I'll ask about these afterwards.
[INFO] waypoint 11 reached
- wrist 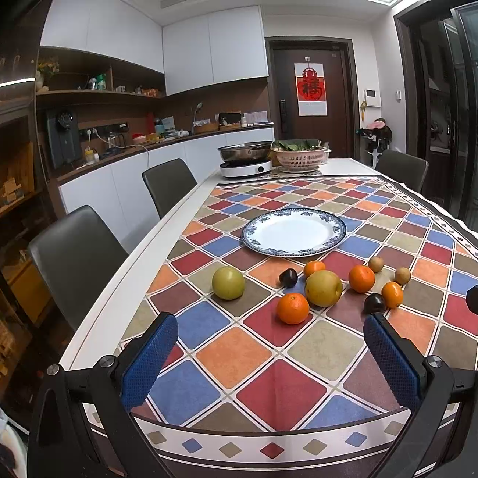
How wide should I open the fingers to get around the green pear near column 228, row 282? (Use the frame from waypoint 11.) 4.8 centimeters
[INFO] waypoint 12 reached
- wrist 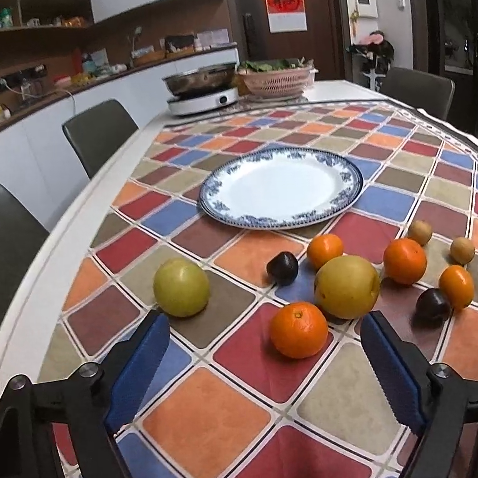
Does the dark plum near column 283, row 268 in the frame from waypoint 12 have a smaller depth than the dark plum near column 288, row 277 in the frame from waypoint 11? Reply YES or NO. YES
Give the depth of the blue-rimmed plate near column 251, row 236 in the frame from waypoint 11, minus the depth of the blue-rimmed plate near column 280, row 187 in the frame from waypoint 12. 9.6 centimeters
